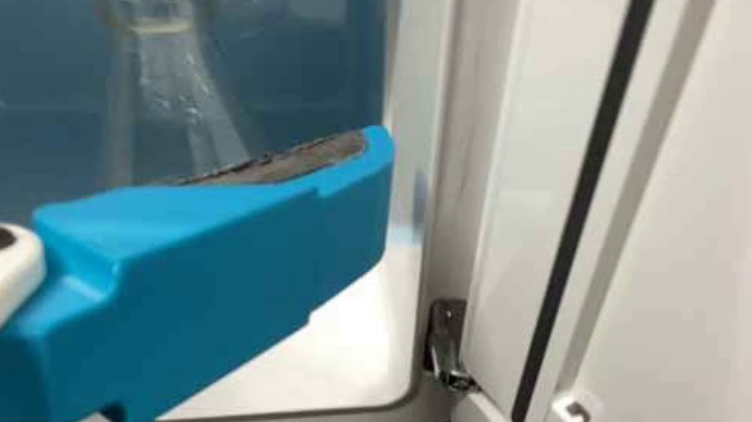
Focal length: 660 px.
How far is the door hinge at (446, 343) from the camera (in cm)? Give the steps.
Real span ≈ 2.8 cm
Edge pixels: (440, 300), (453, 389)
Apparent span = √((453 - 440)² + (389 - 300)²) = 90 px
Distance from the camera = focal length · real span / apparent span = 660 · 2.8 / 90 = 20.5 cm
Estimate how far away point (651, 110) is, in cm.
11.8
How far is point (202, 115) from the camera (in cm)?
23.1
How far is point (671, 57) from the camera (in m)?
0.112
